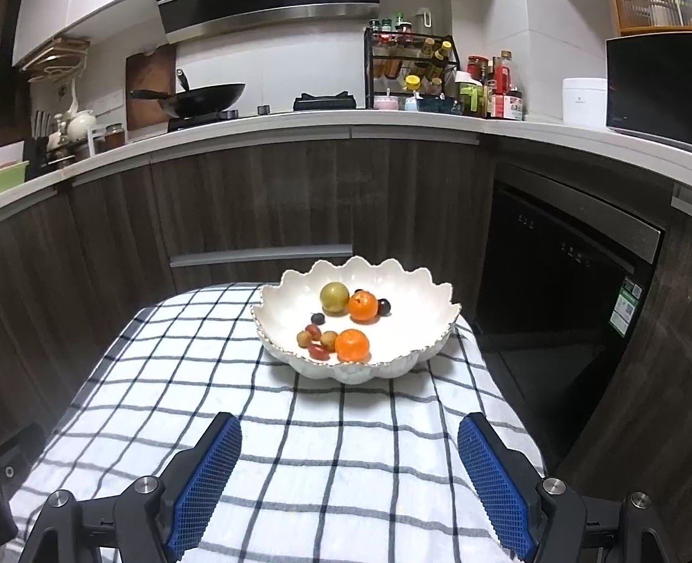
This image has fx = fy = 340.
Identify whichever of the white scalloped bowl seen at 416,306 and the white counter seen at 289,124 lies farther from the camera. the white counter
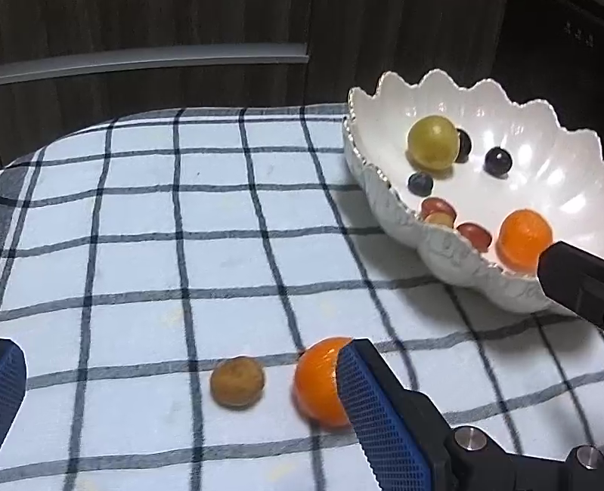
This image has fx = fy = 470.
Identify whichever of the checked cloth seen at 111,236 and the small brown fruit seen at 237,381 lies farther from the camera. the checked cloth
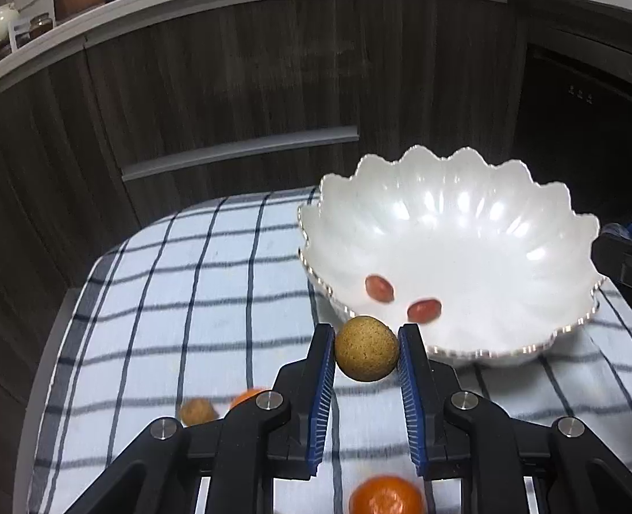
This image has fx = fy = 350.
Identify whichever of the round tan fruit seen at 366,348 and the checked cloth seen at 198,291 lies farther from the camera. the checked cloth
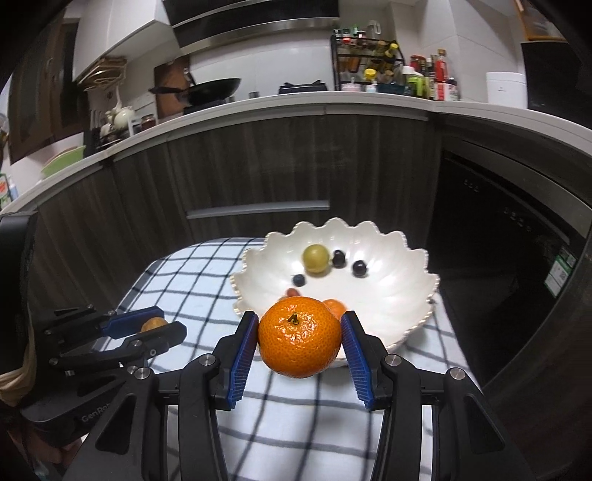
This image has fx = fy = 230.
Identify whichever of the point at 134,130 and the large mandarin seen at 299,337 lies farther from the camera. the point at 134,130
